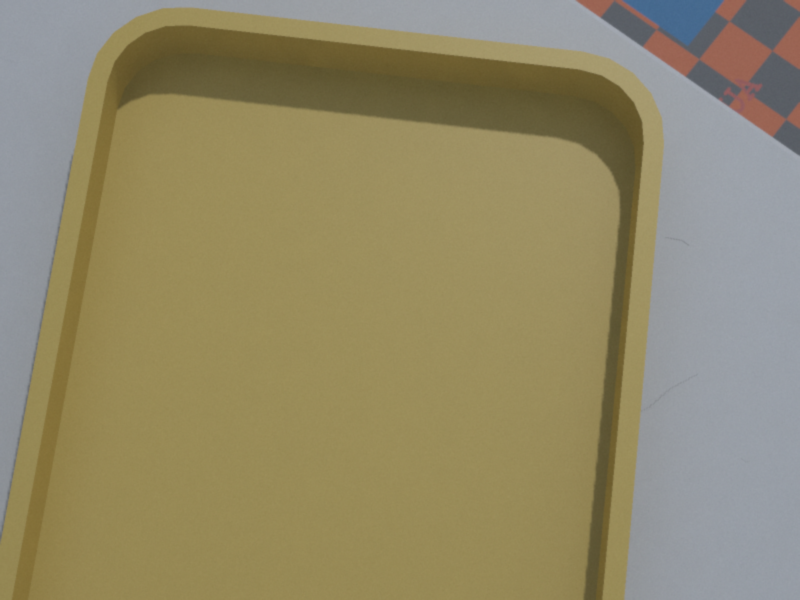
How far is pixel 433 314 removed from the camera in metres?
0.42

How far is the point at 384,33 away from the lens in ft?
1.40

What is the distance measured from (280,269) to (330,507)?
58 mm

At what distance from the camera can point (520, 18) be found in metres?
0.45

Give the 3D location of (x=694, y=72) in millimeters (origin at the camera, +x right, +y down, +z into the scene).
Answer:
(193, -149, 1182)

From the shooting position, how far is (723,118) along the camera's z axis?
439 mm

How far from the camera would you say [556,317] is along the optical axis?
0.42m

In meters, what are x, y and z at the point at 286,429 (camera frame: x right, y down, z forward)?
(-0.026, 0.030, 0.414)

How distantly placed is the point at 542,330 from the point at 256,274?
0.225 feet

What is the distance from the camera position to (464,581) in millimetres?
404

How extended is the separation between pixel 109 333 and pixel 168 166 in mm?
43

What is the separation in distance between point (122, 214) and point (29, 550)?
0.273 feet

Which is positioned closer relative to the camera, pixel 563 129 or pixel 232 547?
pixel 232 547

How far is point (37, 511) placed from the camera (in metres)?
0.40

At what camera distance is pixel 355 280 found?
0.42 meters

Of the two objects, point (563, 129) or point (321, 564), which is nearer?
point (321, 564)

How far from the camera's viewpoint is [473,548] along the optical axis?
1.332 ft

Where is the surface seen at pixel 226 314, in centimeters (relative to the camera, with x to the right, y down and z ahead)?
(-4.1, 0.3, 42.2)

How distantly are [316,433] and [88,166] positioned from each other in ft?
0.27

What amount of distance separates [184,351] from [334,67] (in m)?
0.08
